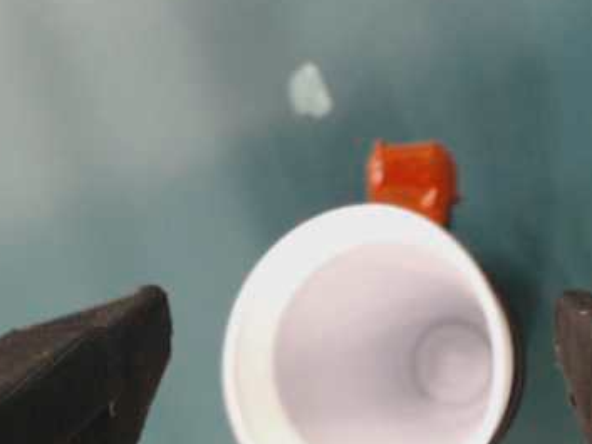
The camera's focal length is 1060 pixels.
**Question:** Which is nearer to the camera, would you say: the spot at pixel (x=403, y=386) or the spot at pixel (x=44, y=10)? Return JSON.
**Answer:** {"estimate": "spot at pixel (x=403, y=386)"}

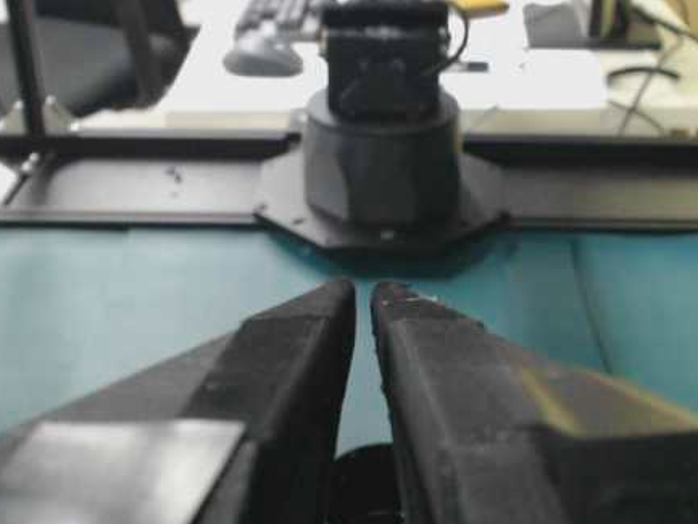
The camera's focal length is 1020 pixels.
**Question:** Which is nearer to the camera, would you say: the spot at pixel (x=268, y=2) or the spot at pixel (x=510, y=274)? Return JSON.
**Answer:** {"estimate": "spot at pixel (x=510, y=274)"}

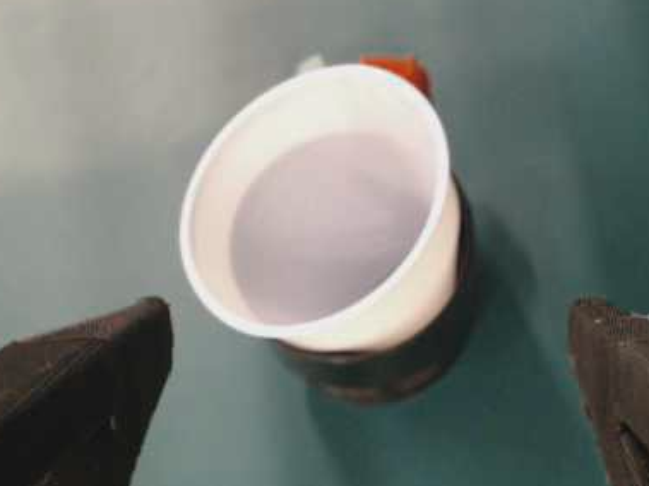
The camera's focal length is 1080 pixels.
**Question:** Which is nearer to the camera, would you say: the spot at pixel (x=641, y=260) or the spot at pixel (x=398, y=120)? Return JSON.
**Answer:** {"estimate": "spot at pixel (x=398, y=120)"}

